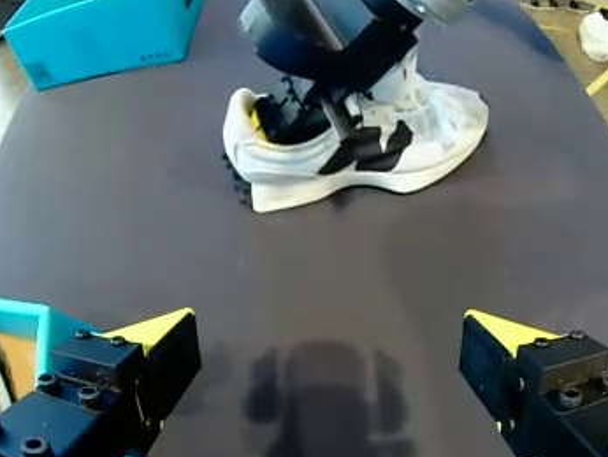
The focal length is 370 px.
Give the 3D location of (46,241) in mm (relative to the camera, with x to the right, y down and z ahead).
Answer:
(-315, 28, 377)

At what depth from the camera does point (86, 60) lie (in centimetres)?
47.1

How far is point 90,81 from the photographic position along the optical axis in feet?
1.644

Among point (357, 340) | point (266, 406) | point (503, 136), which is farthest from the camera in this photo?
point (503, 136)

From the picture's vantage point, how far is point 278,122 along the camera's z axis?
0.311 meters

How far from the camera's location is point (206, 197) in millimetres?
395

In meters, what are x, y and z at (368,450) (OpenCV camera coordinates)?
(0.050, 0.194, 0.276)

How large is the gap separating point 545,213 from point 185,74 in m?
0.514

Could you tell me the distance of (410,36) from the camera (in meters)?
0.231

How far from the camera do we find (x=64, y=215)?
392 mm

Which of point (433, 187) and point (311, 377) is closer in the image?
point (311, 377)

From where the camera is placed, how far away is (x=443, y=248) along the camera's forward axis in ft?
1.161

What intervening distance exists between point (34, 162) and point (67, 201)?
0.117 m

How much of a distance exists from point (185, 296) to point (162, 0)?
1.229 ft

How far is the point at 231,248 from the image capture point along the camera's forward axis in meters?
0.367

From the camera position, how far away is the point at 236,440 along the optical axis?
28.6 centimetres

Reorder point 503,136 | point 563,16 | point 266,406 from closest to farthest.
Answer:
point 266,406, point 503,136, point 563,16

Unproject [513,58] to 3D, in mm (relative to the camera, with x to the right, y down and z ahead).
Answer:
(337, -264, 481)

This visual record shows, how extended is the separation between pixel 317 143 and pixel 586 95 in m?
0.474

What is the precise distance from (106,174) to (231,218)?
18.3cm

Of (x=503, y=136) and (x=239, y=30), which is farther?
(x=239, y=30)

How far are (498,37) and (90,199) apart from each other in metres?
0.666

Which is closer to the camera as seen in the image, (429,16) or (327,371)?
(429,16)
